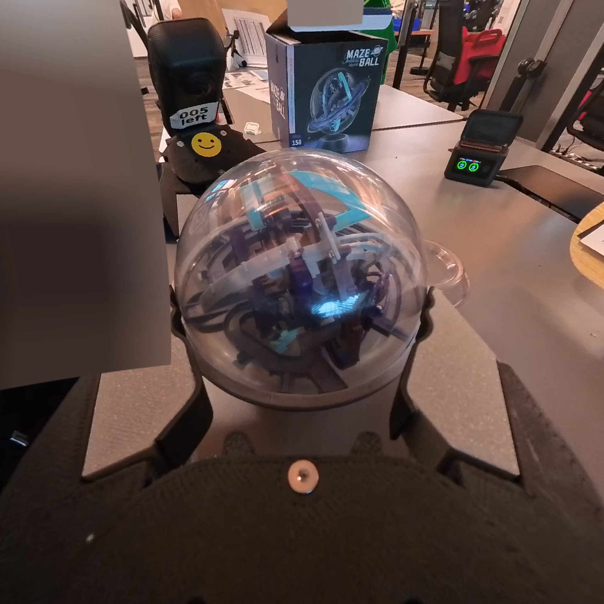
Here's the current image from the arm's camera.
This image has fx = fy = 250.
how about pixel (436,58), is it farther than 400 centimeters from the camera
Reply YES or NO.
NO
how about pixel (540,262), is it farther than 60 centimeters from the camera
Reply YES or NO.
NO
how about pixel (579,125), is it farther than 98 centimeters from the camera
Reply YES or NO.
YES
